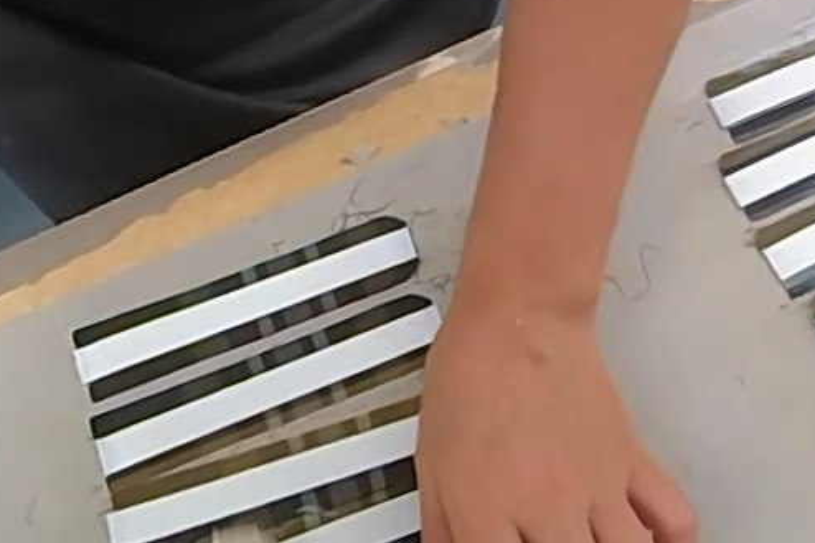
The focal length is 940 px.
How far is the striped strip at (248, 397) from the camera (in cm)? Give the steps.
Edge pixels: (101, 458), (439, 312)
True size ≈ 14.7 cm
Apparent size = √((439 - 101)² + (458 - 312)²) = 368 px
Distance = focal length · true size / apparent size = 940 · 14.7 / 368 = 37.5 cm
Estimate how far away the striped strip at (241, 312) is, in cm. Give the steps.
Edge pixels: (76, 370), (407, 224)
True size ≈ 14.9 cm
Apparent size = √((407 - 76)² + (370 - 224)²) = 362 px
Distance = focal length · true size / apparent size = 940 · 14.9 / 362 = 38.7 cm
